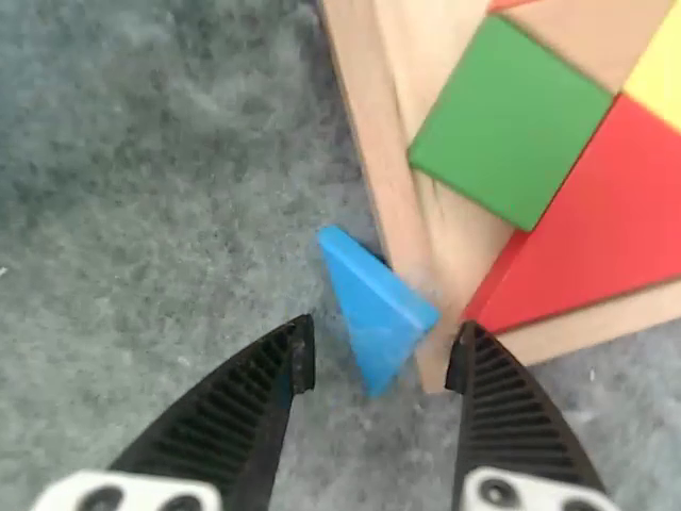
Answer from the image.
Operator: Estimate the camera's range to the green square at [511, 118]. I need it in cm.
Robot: 11.7 cm
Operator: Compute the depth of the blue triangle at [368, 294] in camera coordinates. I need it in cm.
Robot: 12.3 cm
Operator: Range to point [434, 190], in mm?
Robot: 129 mm
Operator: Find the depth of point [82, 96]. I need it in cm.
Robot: 11.3 cm
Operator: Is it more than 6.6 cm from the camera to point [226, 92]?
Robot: yes
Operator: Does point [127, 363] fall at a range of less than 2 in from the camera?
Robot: no
